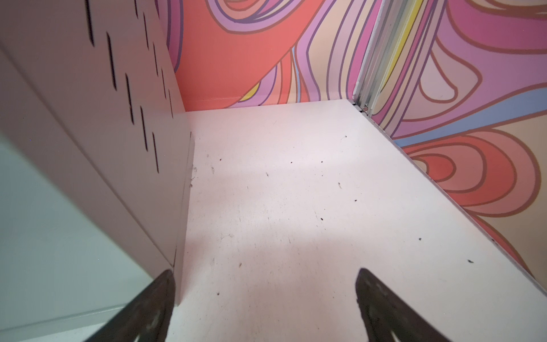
I'd like the distance from the camera to the spot at pixel (x=260, y=268). Reply in plain English.
Answer: Seen from the camera, the spot at pixel (x=260, y=268) lies at a depth of 6.8 inches.
How far apart, point to point, are the spot at pixel (x=67, y=256) and the spot at pixel (x=331, y=138)? Reply in plain English.
Answer: The 3D distance between the spot at pixel (x=67, y=256) and the spot at pixel (x=331, y=138) comes to 12.3 inches.
Which would the camera see as farther away: the spot at pixel (x=415, y=56) or the spot at pixel (x=396, y=303)? Reply in plain English.
Answer: In terms of distance to the camera, between the spot at pixel (x=415, y=56) and the spot at pixel (x=396, y=303) the larger belongs to the spot at pixel (x=415, y=56).
In this picture, how far from the camera is the spot at pixel (x=331, y=138)? Reply in plain English.
Answer: The z-distance from the camera to the spot at pixel (x=331, y=138) is 12.2 inches.
